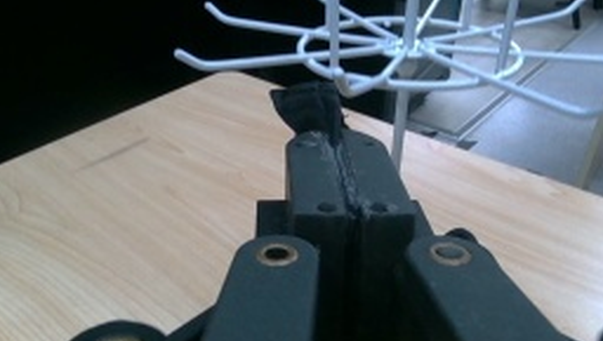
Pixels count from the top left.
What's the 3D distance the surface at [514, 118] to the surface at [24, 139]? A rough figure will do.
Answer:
Roughly 1.7 meters.
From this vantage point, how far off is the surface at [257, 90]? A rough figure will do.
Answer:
Roughly 0.7 meters.
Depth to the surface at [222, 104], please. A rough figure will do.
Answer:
Roughly 0.6 meters.
